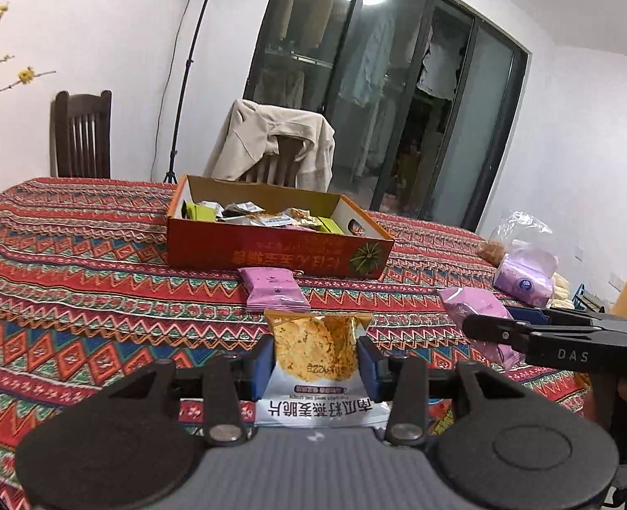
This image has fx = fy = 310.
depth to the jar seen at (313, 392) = not in view
further back: the spot at pixel (443, 44) or the spot at pixel (424, 103) = the spot at pixel (424, 103)
lens-to-orange-red open cardboard box seen at (278, 249) distance = 0.41m
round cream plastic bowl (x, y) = round cream plastic bowl not found
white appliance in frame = no
